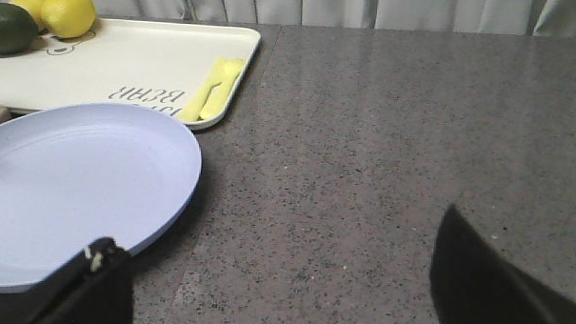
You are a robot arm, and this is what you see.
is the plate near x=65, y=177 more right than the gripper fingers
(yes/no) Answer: no
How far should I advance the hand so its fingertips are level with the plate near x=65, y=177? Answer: Approximately 28.4 cm.
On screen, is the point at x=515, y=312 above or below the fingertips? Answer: Below.
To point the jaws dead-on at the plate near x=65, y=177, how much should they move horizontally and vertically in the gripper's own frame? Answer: Left 18.7 cm, then down 11.0 cm.
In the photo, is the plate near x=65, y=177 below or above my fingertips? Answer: Above.
